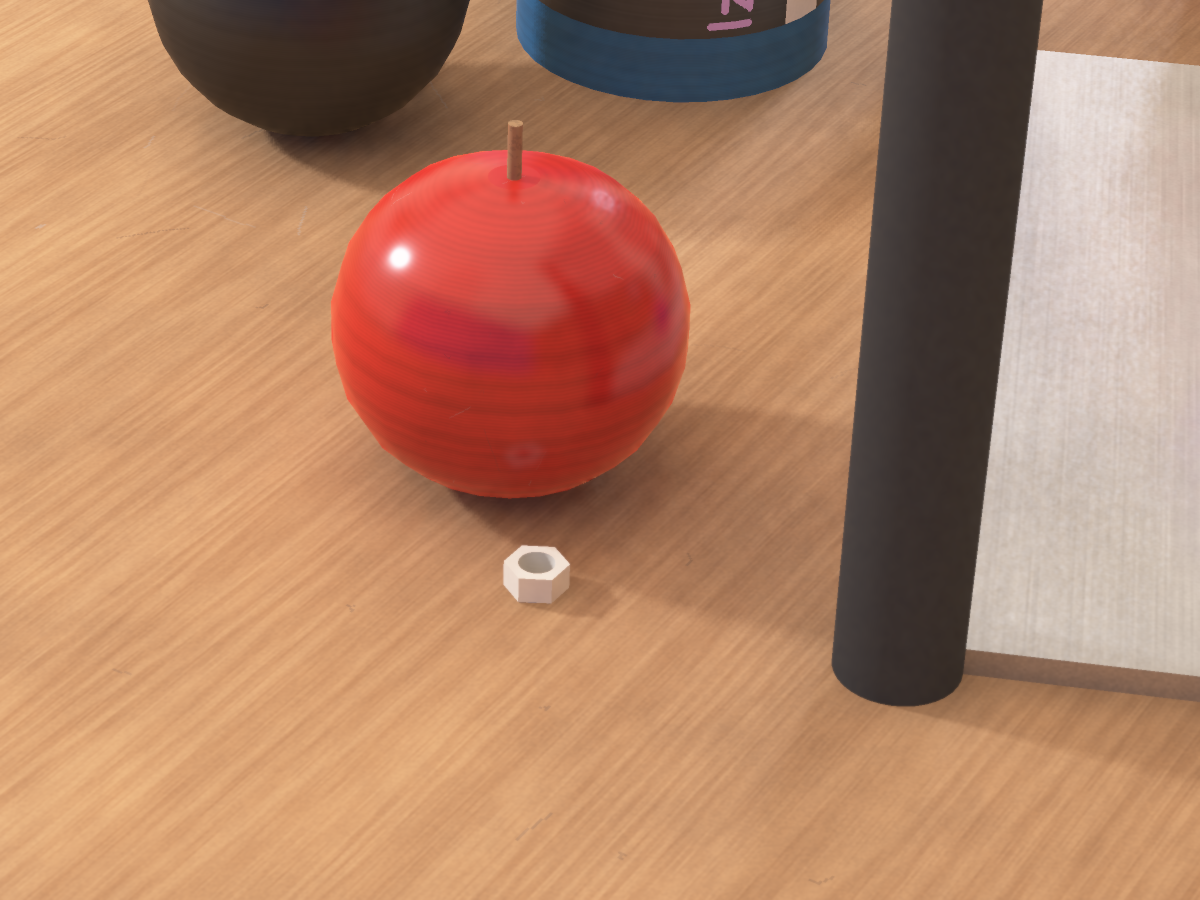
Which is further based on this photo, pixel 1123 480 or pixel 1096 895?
pixel 1123 480

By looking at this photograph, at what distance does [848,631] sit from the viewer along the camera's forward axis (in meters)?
0.523

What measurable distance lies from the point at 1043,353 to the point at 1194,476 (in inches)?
1.81

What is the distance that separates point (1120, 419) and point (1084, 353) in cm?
2.3

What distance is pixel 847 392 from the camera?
0.604 m

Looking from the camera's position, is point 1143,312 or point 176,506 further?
point 1143,312

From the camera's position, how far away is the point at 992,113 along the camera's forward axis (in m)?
0.468

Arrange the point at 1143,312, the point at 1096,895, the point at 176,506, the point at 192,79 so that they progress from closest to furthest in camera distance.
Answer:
the point at 1096,895 < the point at 176,506 < the point at 1143,312 < the point at 192,79

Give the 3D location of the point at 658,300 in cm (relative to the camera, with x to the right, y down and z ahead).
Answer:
(1.0, -2.5, 54.8)

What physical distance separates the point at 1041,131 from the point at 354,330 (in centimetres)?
19.6

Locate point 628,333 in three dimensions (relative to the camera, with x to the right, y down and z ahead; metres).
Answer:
(0.005, -0.019, 0.542)

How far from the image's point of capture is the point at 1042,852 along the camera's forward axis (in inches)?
19.52

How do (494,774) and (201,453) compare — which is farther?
(201,453)

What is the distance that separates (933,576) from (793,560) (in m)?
0.051

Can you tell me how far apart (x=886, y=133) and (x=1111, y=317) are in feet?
0.511

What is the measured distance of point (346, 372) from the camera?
555 mm

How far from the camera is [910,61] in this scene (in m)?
0.466

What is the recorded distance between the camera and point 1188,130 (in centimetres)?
68.7

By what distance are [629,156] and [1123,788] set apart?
218 millimetres

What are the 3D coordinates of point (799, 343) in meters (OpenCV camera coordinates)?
(0.038, -0.020, 0.619)

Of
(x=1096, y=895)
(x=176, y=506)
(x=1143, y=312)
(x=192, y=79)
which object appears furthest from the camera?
(x=192, y=79)

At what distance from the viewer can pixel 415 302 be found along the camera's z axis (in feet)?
1.768

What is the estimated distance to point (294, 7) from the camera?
2.097 feet
